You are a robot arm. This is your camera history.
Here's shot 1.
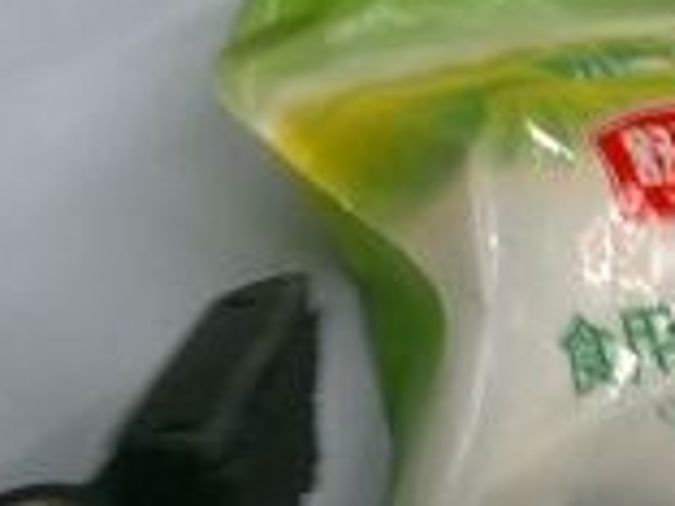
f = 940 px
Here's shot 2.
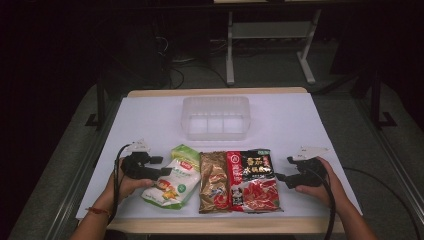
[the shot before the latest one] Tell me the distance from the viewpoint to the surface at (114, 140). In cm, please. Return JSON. {"answer_cm": 16.4}
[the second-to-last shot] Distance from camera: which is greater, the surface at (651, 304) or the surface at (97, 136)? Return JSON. {"answer": "surface at (97, 136)"}
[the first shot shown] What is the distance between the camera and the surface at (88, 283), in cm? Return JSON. {"answer_cm": 15.0}
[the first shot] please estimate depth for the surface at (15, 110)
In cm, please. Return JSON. {"answer_cm": 16.6}
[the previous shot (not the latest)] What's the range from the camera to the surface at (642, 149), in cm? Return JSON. {"answer_cm": 12.8}
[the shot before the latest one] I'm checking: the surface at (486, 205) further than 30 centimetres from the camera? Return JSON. {"answer": false}
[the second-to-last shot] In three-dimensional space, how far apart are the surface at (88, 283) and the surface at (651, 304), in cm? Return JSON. {"answer_cm": 8.5}
